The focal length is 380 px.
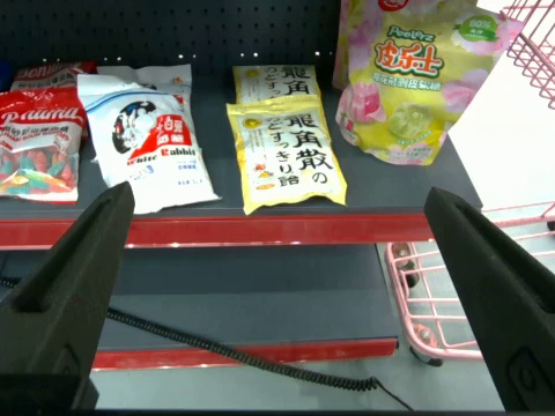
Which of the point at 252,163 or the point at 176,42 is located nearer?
the point at 252,163

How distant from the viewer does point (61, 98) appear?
0.50m

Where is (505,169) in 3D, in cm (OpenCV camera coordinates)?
(70.0, -11.8, 120.3)

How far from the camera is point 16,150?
0.45m

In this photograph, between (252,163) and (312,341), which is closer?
(252,163)

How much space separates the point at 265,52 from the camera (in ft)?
1.96

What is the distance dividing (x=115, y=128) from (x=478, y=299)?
44.0 centimetres

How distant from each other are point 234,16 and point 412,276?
2.147 ft

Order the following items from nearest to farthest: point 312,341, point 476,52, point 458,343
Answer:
point 476,52 < point 312,341 < point 458,343

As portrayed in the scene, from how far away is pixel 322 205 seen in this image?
1.494 ft

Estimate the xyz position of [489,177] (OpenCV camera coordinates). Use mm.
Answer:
(641, -92, 1182)

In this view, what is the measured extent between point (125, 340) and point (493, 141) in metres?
1.24

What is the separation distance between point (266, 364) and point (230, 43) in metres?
0.57

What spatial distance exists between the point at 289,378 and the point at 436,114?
0.59 m

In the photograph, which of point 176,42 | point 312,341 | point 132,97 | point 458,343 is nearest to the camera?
point 132,97

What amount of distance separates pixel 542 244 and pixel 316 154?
88.7 centimetres

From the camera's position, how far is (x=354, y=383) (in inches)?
28.29

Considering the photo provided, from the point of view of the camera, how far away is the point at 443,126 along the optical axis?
1.544 feet

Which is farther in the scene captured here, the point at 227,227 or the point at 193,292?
the point at 193,292

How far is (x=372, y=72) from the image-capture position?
460 mm

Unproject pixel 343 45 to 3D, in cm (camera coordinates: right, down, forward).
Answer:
(9.1, -22.1, 52.5)

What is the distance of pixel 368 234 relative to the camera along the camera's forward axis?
1.565ft

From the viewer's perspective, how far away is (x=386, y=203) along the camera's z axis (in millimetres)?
473
